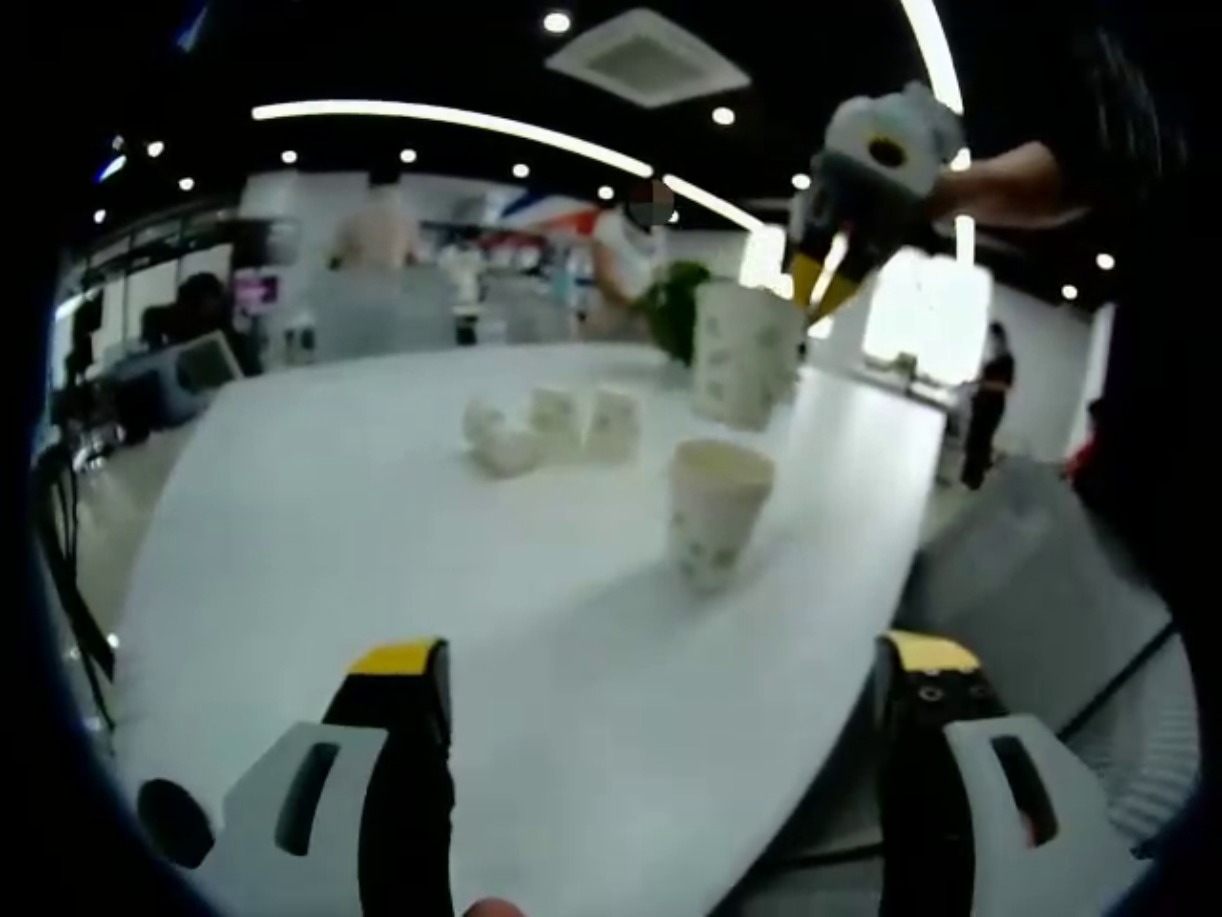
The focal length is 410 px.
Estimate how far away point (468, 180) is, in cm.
376.4
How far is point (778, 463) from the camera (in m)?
0.559
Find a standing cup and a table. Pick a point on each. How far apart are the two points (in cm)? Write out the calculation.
Standing cup: pixel (718, 509), depth ≈ 24.8 cm
Table: pixel (344, 554), depth ≈ 24.0 cm
Gap in the image plane ≈ 27.8 cm
Depth gap = 24.8 - 24.0 = 0.8 cm
Distance = √(gap in the image plane² + depth gap²) = √(27.8² + 0.8²) = 27.8 cm
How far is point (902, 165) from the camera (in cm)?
16.0
